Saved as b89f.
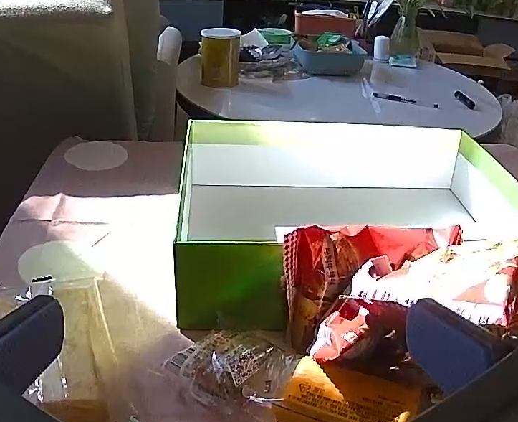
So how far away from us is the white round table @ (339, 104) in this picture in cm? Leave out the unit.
103.5

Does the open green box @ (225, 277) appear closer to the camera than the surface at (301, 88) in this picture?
yes

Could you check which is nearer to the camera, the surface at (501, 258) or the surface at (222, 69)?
surface at (501, 258)

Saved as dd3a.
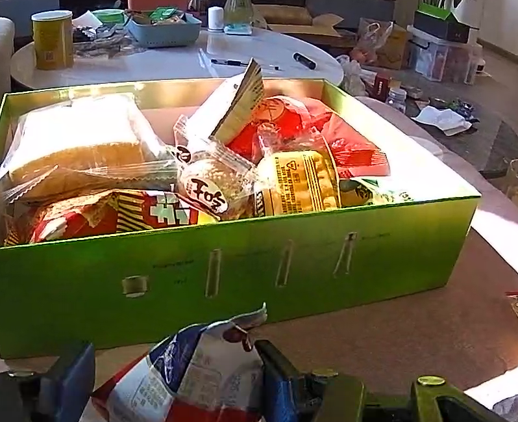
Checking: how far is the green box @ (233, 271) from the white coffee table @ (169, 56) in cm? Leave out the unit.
87.2

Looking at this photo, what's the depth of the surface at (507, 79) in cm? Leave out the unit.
317.7

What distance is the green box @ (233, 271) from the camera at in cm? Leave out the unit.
22.4

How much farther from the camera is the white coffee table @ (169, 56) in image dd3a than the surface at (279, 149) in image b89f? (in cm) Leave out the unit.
50.5

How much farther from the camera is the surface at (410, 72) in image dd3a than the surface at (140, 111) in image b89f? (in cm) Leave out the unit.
183.4

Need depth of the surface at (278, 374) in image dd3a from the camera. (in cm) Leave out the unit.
11.5

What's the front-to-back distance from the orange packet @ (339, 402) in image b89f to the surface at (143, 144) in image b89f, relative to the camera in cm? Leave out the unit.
33.0

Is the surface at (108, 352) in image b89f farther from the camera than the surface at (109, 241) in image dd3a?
yes

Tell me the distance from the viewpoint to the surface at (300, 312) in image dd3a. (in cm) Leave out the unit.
25.7

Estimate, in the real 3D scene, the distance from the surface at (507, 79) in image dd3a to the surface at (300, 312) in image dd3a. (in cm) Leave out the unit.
360.1

